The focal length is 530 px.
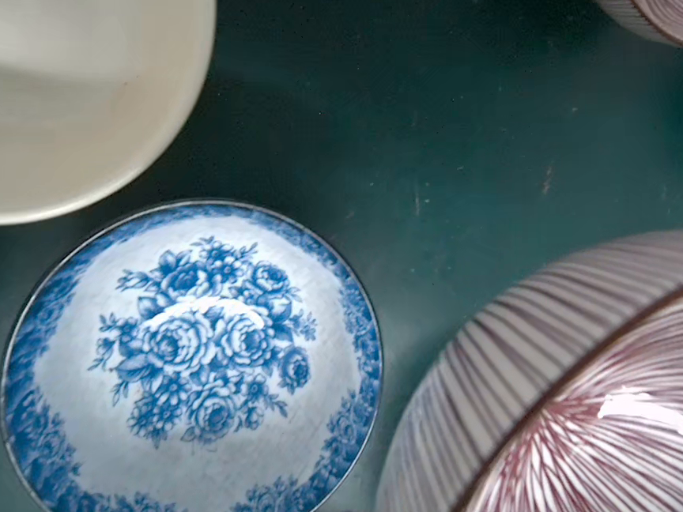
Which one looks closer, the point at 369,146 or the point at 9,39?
the point at 9,39

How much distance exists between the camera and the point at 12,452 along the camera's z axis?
173 millimetres

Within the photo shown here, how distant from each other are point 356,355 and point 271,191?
0.072 metres

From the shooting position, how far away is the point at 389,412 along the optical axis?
256mm

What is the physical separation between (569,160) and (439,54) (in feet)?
0.265

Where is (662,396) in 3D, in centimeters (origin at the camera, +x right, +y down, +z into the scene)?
(7.4, 3.0, 11.5)

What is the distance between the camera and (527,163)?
9.53 inches

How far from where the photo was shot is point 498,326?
7.8 centimetres

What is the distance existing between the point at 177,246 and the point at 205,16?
0.267ft

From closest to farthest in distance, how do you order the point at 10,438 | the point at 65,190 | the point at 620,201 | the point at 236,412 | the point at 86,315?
the point at 65,190 → the point at 10,438 → the point at 86,315 → the point at 236,412 → the point at 620,201

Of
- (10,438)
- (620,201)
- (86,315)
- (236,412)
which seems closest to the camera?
(10,438)

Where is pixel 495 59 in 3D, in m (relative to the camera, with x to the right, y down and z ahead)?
(0.069, -0.081, 0.228)

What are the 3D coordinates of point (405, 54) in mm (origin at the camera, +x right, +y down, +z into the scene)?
(28, -79, 220)

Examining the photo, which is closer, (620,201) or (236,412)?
(236,412)

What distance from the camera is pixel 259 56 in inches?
8.25

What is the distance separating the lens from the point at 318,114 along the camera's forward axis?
0.717ft

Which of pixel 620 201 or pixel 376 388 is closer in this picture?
pixel 376 388

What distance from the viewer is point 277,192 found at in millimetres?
224

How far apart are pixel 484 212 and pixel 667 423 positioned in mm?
137

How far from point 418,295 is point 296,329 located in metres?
0.062

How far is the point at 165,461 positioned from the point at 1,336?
0.077m

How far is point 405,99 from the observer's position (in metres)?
0.224

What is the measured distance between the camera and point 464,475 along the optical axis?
0.214 ft
